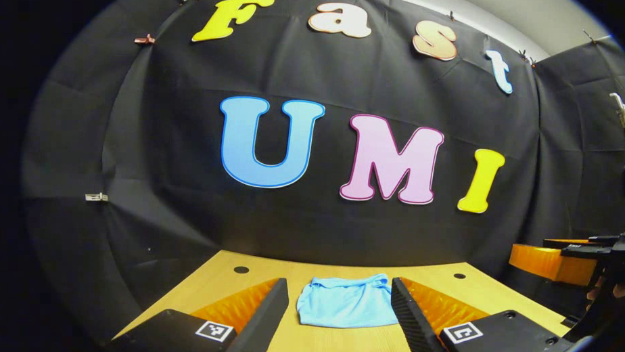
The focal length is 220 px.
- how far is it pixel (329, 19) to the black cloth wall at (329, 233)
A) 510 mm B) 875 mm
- B
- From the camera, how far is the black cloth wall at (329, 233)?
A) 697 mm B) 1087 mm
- A
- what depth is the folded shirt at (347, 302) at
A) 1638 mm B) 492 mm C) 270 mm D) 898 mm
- B
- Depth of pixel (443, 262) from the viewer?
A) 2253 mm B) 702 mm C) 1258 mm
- B
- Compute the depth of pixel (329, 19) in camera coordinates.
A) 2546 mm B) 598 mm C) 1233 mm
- B
